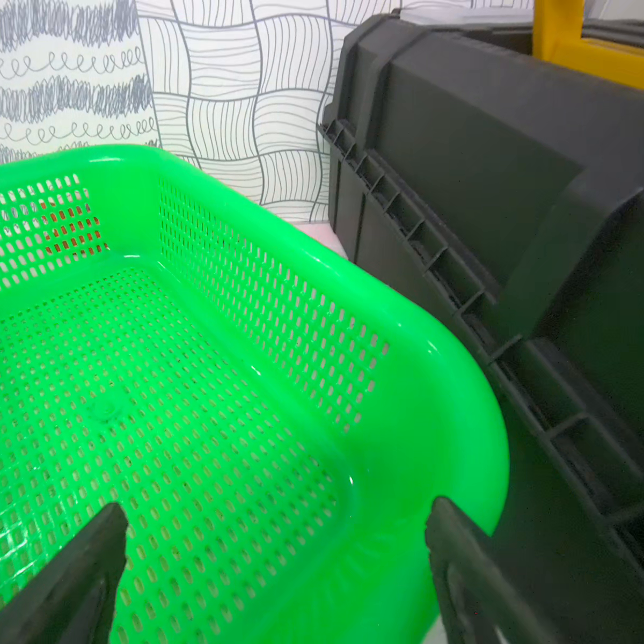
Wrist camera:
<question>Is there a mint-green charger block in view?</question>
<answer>no</answer>
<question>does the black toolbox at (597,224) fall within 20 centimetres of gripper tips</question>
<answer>yes</answer>
